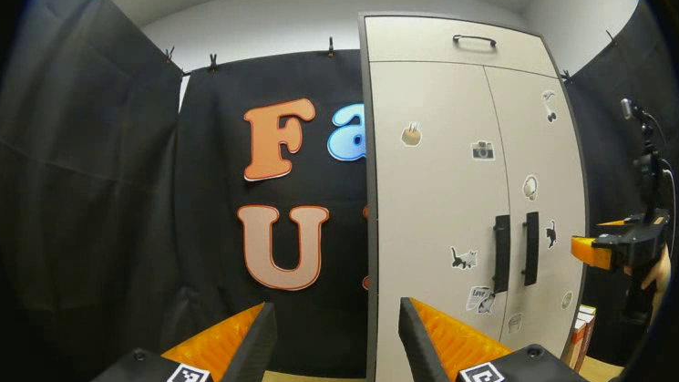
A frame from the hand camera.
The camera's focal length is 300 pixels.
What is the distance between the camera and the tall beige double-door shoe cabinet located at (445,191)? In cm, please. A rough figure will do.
50cm
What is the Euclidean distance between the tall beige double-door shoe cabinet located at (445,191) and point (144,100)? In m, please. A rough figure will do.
1.25m
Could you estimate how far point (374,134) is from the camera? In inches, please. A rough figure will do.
21in
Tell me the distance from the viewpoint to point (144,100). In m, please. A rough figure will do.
1.01m
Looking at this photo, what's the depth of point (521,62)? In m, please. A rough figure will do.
0.52m
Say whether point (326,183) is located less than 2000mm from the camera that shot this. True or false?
true
